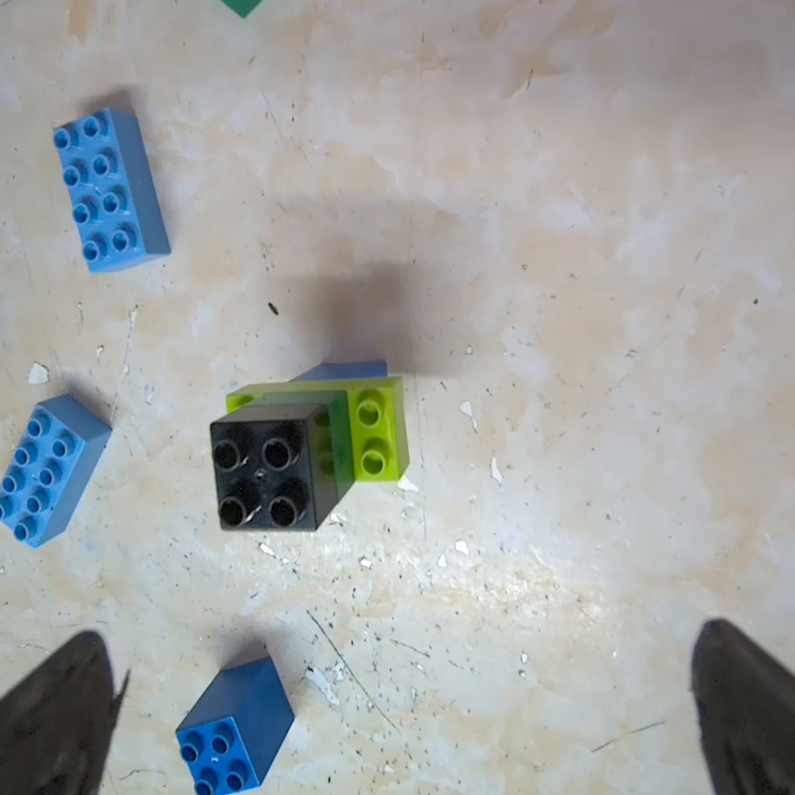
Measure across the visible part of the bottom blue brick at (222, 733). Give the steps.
Physical size: about 5.2 cm
Edges: (179, 747), (292, 713)
Size in the image = sqrt((292 - 179)^2 + (747 - 713)^2) = 118 px
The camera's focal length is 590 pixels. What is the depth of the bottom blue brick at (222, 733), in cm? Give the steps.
Distance = focal length * physical size / size in the image = 590 * 5.2 / 118 = 26.0 cm
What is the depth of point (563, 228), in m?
0.241
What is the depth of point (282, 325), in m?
0.272
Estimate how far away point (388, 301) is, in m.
0.260
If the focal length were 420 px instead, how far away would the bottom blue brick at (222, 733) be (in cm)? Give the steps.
Distance = focal length * physical size / size in the image = 420 * 5.2 / 118 = 18.5 cm
